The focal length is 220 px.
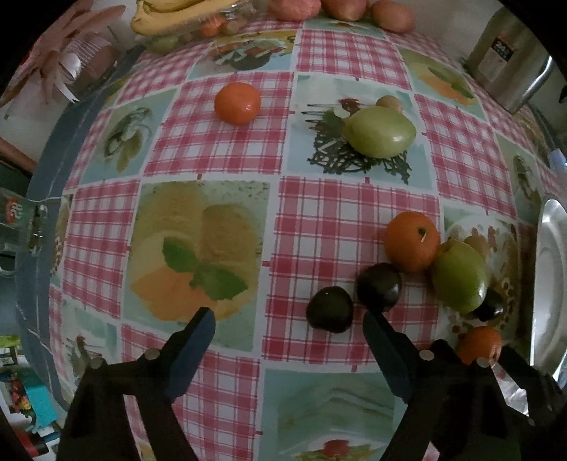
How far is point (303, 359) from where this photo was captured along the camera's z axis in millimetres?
125

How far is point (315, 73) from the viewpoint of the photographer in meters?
0.159

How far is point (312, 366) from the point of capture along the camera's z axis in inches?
4.87

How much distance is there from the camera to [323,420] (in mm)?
115

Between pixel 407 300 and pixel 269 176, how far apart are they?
127 millimetres

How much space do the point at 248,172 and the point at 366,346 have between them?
143 mm

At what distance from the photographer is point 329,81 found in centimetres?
15.7

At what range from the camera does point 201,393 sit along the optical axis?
0.400ft

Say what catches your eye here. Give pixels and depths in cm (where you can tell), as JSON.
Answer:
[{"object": "steel flask", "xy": [510, 53]}, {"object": "green fruit", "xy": [381, 131], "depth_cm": 11.3}]

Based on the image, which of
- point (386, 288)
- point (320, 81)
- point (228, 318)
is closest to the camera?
point (386, 288)

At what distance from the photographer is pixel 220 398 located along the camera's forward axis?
0.121m

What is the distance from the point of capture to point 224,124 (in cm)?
15.5

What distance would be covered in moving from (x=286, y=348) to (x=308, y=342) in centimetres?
1.4

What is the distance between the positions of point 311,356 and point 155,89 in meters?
0.315

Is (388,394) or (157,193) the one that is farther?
(157,193)

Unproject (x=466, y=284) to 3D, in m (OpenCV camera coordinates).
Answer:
(0.105, 0.021, 0.095)

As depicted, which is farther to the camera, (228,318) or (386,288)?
(228,318)

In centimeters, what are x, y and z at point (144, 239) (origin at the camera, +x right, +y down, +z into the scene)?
(-11.1, -0.8, 14.4)
